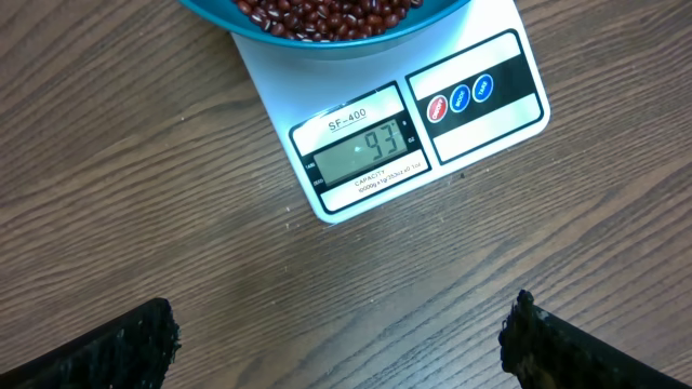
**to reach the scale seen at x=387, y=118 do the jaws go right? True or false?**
True.

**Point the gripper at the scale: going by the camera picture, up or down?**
Up.

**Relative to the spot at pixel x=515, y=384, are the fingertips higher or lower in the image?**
Higher.

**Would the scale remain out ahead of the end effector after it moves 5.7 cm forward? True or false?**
True.

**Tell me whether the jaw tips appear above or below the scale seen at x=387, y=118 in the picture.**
Below.

